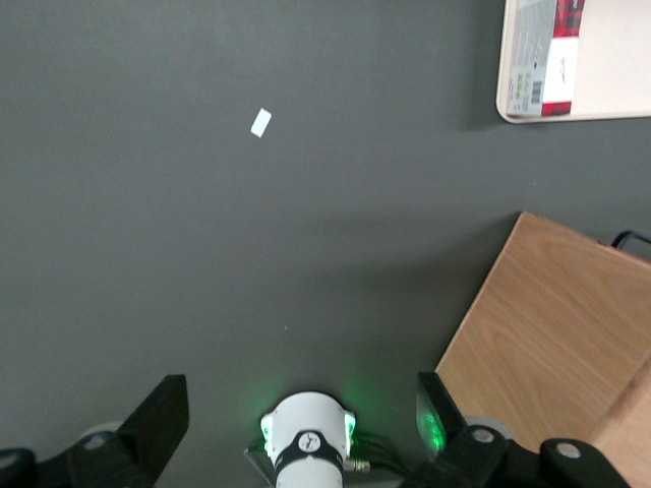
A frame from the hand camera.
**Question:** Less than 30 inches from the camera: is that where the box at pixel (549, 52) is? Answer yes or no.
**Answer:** yes

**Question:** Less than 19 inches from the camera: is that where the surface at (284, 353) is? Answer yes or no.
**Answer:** no

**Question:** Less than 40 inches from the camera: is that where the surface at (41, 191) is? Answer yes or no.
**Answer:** yes

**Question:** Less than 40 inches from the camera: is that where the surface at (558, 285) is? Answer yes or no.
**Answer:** yes

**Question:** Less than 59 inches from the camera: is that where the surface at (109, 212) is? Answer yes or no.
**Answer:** yes

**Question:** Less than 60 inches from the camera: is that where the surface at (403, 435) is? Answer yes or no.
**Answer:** yes

